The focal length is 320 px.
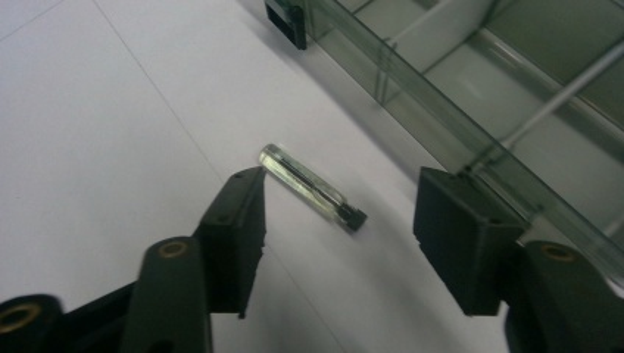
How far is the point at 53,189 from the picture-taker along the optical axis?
0.153m

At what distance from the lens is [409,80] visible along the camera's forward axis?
10.6cm

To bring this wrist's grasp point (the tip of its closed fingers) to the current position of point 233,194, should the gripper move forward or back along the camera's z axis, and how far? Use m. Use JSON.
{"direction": "back", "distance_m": 0.031}

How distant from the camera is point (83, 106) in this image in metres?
0.165

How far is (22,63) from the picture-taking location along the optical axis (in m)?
0.178

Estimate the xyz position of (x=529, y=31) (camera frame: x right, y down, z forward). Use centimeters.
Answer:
(9.0, -6.0, 13.1)

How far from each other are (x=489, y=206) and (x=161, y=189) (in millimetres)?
132

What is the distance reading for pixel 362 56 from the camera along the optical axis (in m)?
0.124

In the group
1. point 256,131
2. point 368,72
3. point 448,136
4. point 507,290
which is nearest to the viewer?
point 507,290

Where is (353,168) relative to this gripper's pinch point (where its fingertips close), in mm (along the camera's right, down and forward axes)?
(10, -10, 27)

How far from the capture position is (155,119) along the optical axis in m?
0.158

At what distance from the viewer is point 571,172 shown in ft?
0.417

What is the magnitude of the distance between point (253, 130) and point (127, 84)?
76 mm

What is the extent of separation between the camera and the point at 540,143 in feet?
0.431

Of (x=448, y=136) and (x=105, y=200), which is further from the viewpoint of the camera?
(x=105, y=200)

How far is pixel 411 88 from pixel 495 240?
6.0 cm

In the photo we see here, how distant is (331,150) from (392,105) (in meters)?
0.032

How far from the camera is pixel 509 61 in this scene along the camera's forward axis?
5.62 inches

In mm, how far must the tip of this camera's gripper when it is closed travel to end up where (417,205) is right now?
28

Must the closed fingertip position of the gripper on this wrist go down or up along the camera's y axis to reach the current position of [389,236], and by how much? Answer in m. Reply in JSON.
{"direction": "down", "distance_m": 0.018}

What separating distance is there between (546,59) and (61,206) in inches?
8.92

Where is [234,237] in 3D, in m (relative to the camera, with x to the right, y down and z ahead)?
(-0.016, 0.013, 0.068)

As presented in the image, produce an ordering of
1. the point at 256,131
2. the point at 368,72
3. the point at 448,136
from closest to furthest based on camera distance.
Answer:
the point at 448,136
the point at 368,72
the point at 256,131

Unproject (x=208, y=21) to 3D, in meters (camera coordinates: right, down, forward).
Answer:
(-0.056, -0.084, 0.173)

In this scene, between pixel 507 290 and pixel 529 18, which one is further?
pixel 529 18

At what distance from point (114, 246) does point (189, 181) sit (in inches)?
1.69

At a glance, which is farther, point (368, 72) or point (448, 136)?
point (368, 72)
